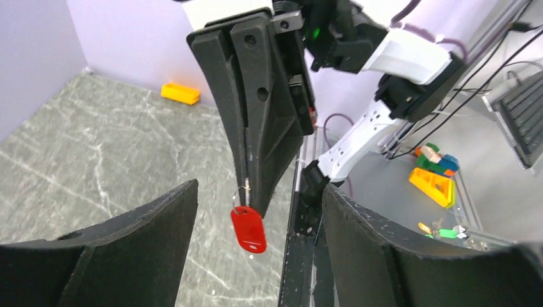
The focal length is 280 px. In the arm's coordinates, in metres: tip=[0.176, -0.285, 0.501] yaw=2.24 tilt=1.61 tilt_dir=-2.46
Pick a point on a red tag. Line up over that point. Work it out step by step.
Red tag: pixel (249, 231)
Where the gripper would land: (243, 236)
Gap right in the picture ≈ 0.003 m
Gap up in the picture ≈ 0.003 m
Picture right, in the arm's axes = (cos(yaw), sin(yaw)) = (cos(2.24), sin(2.24)) = (-0.620, 0.784)
Picture up, in the arm's axes = (-sin(yaw), cos(yaw)) = (-0.784, -0.620)
Move = gap right * picture right + gap up * picture up = 0.003 * (-0.620, 0.784) + 0.003 * (-0.784, -0.620) = (-0.004, 0.000) m
Target = tip + move = (0.176, -0.285) + (-0.004, 0.000) = (0.172, -0.285) m
Length of the move = sqrt((-0.004)^2 + 0.000^2) = 0.004 m
Lined up already (within 0.02 m)? 0.004 < 0.02, so yes
